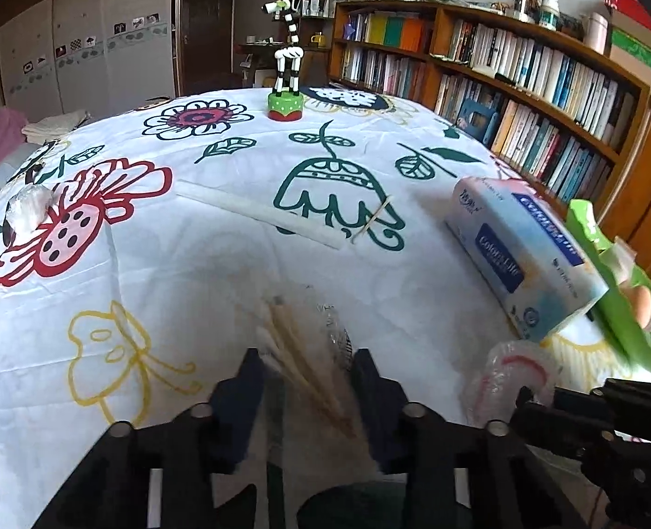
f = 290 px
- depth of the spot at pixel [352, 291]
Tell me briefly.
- Maybe 16.0 centimetres.
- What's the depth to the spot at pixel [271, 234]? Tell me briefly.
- Around 18.2 centimetres.
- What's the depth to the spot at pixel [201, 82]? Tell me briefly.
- Depth: 319.3 centimetres.
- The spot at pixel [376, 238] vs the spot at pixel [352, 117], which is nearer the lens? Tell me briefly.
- The spot at pixel [376, 238].
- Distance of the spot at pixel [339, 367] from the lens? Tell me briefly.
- Roughly 12.4 centimetres from the viewpoint.
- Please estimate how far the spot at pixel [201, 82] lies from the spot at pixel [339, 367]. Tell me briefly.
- Best guess: 441.2 centimetres.
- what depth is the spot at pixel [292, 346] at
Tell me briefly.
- 13.0 centimetres from the camera.
